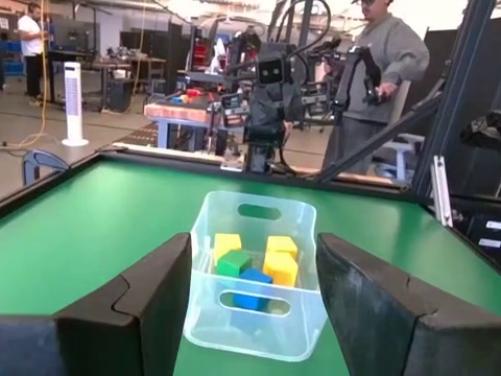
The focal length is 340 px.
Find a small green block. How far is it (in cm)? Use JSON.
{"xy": [235, 261], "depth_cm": 37.4}
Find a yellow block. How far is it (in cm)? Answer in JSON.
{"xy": [281, 266], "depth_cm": 37.6}
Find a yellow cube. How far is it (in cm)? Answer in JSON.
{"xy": [279, 243], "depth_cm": 42.7}
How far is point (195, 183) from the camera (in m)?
0.705
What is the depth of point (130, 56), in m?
4.603
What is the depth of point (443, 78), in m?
0.677
